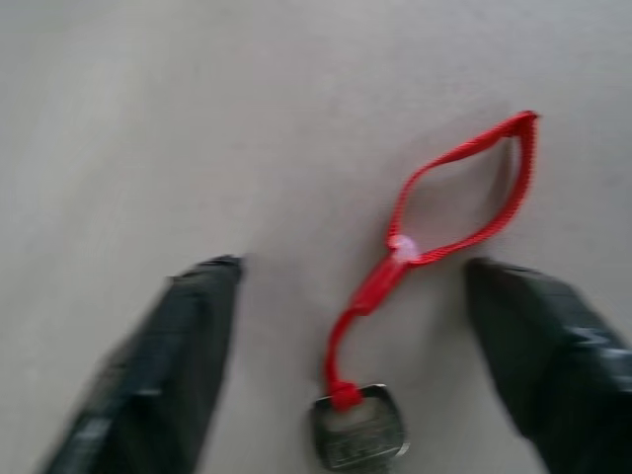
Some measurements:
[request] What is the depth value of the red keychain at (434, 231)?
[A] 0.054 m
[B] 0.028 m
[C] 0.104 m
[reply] C
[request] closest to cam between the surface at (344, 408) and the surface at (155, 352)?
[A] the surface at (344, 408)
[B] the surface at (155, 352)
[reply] B
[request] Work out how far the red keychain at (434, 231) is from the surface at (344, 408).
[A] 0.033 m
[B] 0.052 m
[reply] B
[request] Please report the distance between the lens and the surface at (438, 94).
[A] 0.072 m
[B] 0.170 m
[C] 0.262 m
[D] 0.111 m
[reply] D
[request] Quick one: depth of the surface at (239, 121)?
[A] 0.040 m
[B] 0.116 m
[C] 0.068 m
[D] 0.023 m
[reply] B
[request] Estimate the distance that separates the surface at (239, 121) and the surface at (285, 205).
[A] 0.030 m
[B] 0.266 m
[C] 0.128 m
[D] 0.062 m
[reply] A
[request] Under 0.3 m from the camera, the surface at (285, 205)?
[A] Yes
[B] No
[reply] A
